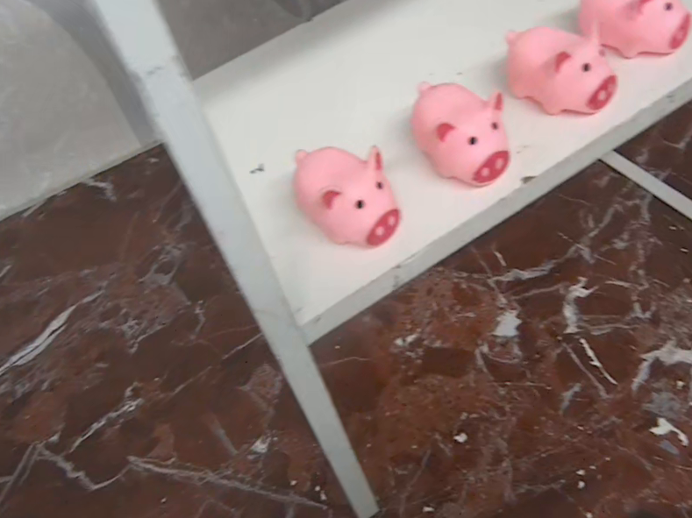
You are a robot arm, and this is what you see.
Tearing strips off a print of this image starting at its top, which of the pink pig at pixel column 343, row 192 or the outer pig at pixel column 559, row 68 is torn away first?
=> The outer pig
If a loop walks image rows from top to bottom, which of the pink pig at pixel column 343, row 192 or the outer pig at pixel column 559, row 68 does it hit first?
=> The outer pig
